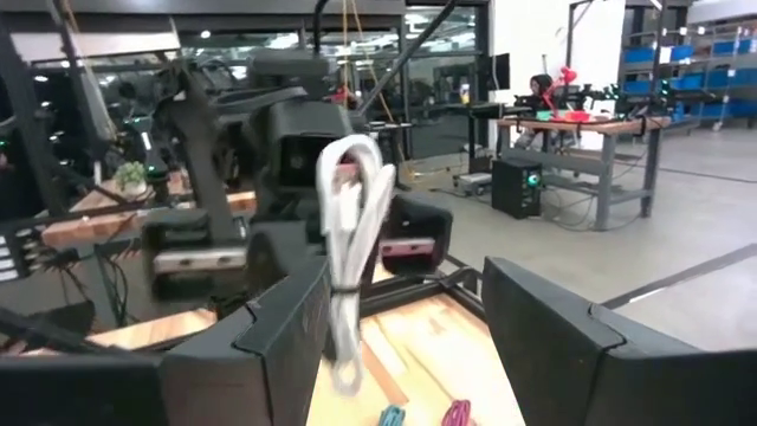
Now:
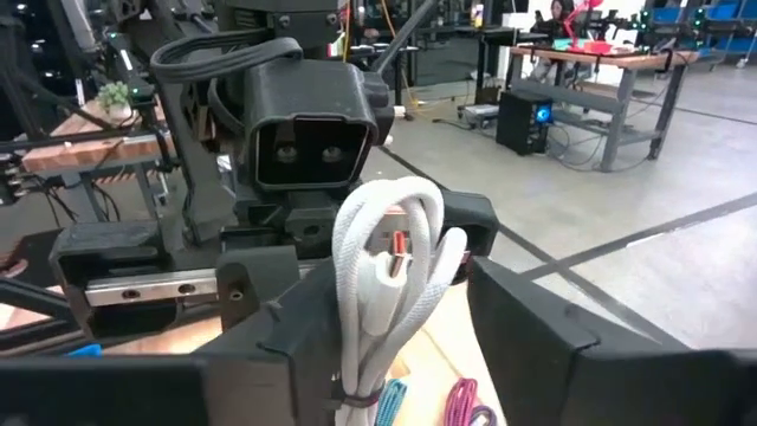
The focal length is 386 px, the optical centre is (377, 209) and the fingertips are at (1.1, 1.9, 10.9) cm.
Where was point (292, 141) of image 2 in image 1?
[300, 153]
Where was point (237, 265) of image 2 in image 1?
[262, 235]
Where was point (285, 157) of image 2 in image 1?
[296, 164]
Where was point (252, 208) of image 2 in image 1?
[272, 204]
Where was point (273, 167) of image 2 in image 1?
[288, 172]
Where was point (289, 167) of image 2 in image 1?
[298, 173]
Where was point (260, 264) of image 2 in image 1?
[279, 234]
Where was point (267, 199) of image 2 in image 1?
[282, 199]
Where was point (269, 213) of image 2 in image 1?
[283, 206]
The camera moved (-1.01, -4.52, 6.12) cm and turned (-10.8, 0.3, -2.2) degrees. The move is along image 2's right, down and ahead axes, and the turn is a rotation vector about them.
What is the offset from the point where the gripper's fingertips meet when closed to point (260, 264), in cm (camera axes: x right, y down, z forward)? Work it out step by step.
In image 1: (279, 234)
Lens distortion: small
Without the rotation = (279, 234) rotated by (10.8, -0.3, 2.2) degrees = (277, 157)
Parallax in y = 157 - 264 = -107 px
Pixels from centre = 157 - 209 = -52 px
Depth = (focal length * move down - pixels from centre * move ahead) / parallax = (386 * (-4.52) - (-52) * 6.12) / (-107) = (-1744.72 - (-318.24)) / (-107) = -1426.48 / (-107) = 13.3 cm
Right of the camera = (x - centre x) * depth / focal length = (260 - 377) * 13.3 / 386 = -4.0 cm
Down from the camera = (y - centre y) * depth / focal length = (264 - 209) * 13.3 / 386 = 1.9 cm
Offset = (right, down, depth) - fingertips = (-4.0, 1.9, 13.3) - (1.1, 1.9, 10.9) = (-5.1, 0.0, 2.4) cm
Between the fingers? no
